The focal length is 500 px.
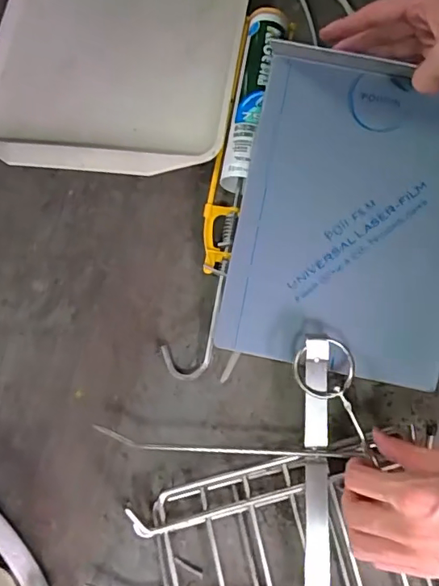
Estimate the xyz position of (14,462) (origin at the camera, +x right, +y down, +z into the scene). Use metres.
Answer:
(-0.193, 0.159, 0.498)

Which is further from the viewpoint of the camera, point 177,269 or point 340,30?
point 177,269

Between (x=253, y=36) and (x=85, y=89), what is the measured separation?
0.691ft

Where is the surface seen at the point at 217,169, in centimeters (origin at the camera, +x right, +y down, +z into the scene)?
(-0.2, -13.4, 52.3)

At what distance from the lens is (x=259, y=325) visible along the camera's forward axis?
0.490 meters

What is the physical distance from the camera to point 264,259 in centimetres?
48.9

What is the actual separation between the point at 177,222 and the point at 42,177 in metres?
0.165

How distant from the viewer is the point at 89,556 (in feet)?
1.559

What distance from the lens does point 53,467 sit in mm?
492

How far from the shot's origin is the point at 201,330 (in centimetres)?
51.2

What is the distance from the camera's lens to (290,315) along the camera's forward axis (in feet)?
1.600

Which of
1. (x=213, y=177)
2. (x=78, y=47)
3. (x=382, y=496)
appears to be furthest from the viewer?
(x=78, y=47)

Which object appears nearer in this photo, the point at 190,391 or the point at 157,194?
the point at 190,391

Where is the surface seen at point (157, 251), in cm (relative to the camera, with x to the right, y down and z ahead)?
(-6.6, -4.6, 53.9)

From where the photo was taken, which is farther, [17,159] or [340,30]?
[17,159]

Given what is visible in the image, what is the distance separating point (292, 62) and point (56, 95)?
292mm

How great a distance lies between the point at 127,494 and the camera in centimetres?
48.3

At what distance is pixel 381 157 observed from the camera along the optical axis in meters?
0.480

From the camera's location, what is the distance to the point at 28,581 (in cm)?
46.1

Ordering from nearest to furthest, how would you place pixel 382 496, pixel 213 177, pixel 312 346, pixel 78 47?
1. pixel 382 496
2. pixel 312 346
3. pixel 213 177
4. pixel 78 47

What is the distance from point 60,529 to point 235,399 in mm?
196

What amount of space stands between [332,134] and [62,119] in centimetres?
31.8

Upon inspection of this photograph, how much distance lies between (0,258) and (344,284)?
14.41 inches
